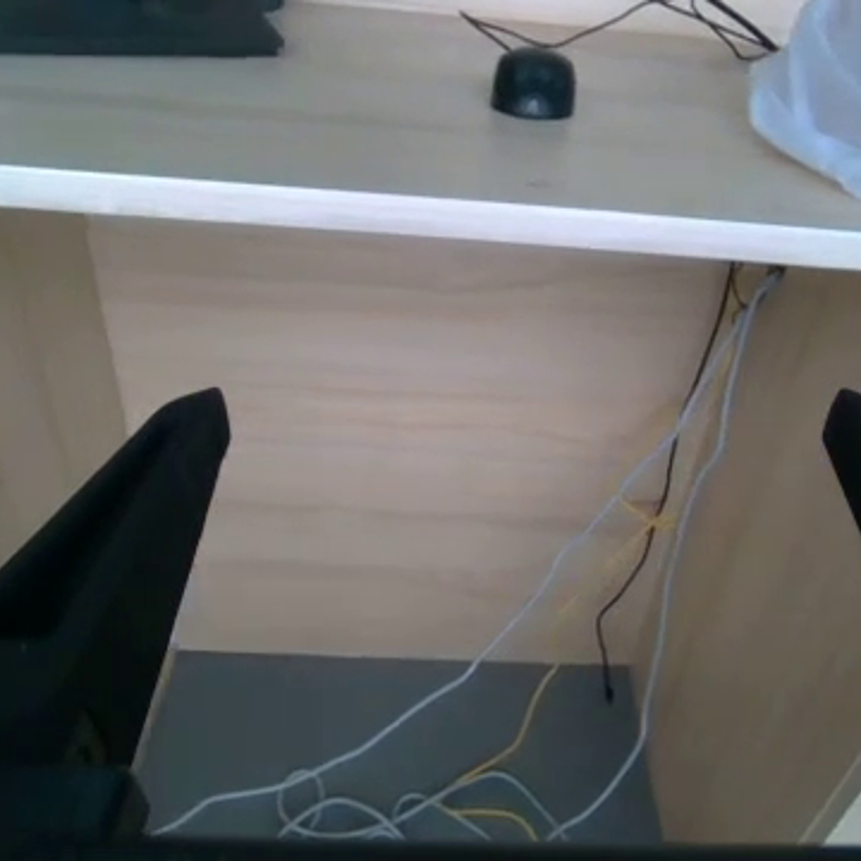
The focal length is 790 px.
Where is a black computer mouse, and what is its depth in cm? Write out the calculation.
Location: (536, 75)
Edge pixels: (493, 83), (575, 83)
Size in pixels = 575 - 493 = 82 px
True size ≈ 5.0 cm
Depth = focal length × true size / size in pixels = 790 × 5.0 / 82 = 48.2 cm
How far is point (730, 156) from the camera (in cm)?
44.0
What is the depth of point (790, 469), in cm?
78.5
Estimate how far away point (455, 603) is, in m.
1.226
